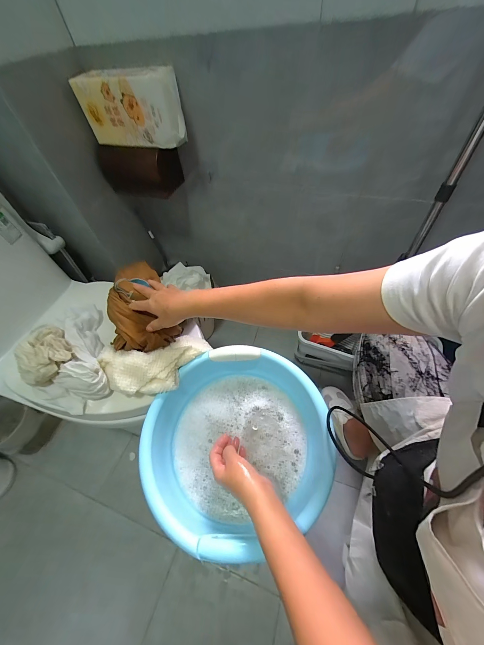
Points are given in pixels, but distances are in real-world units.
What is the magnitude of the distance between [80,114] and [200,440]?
85.5 centimetres

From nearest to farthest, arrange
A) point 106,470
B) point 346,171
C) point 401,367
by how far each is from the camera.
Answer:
point 401,367
point 106,470
point 346,171

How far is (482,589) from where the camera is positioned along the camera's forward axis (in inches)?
7.04

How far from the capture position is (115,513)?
2.417 ft

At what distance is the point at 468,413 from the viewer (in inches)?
9.11

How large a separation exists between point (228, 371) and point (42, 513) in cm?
77.5

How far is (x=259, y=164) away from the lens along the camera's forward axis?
921 mm

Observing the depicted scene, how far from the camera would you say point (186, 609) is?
63.3cm

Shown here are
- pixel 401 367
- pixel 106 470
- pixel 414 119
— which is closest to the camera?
pixel 401 367

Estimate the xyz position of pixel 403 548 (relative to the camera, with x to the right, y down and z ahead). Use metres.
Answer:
(0.233, 0.327, 0.348)

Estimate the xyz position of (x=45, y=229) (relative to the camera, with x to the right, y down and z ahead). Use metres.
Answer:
(-0.598, -0.284, 0.731)

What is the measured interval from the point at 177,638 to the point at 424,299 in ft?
3.110

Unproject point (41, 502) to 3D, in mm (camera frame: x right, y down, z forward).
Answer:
(-642, 576, 768)

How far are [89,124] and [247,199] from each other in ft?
1.579

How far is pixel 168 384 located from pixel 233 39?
0.753 metres

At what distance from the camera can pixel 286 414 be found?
0.528 m

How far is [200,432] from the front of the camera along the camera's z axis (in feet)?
1.705

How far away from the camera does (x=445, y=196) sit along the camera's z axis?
1.641 ft

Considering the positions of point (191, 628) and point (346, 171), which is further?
point (346, 171)

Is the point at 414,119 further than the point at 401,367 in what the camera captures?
Yes

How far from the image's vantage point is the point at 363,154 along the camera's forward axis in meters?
1.102

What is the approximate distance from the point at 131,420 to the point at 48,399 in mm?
173
